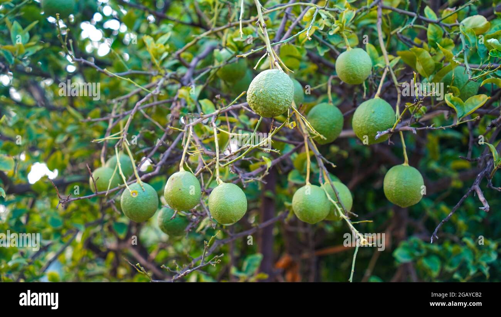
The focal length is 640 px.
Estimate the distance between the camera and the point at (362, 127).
94.3 centimetres
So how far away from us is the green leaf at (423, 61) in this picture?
97.3 centimetres
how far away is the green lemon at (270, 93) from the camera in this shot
78.3 centimetres
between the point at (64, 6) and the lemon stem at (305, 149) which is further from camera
the point at (64, 6)
